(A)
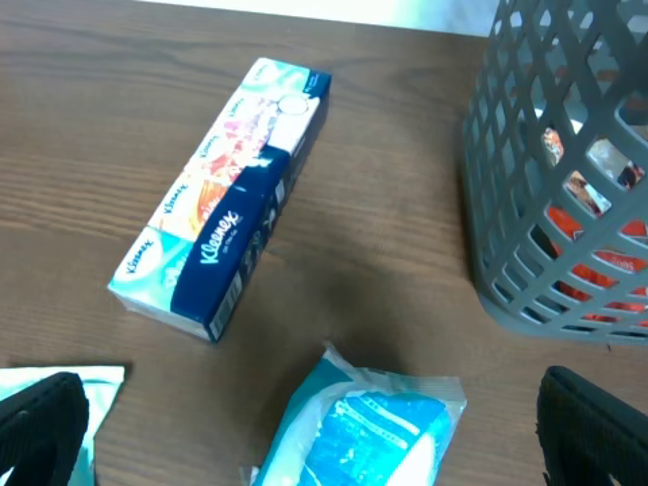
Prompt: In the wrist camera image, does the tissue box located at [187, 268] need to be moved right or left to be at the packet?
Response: right

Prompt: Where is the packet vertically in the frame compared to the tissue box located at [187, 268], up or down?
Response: down

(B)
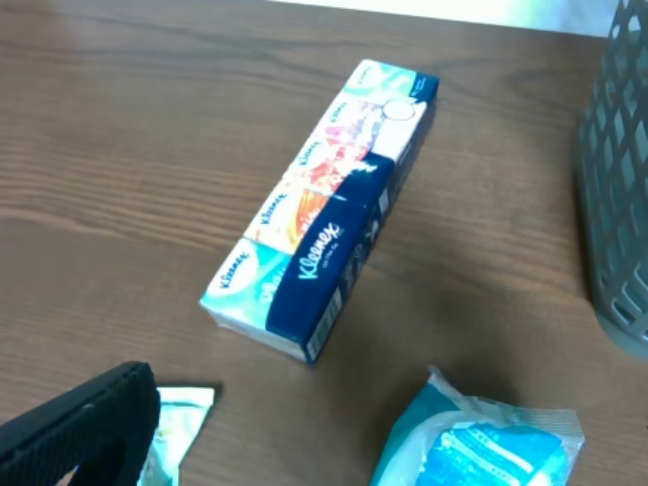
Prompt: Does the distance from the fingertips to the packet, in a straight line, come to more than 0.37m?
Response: no

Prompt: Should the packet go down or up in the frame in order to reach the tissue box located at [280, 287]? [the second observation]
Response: up

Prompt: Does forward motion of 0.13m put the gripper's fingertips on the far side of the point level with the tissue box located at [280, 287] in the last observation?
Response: no

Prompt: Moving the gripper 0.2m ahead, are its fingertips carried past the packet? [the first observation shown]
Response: yes

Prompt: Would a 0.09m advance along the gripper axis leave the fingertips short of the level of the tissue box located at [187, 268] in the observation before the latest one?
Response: yes

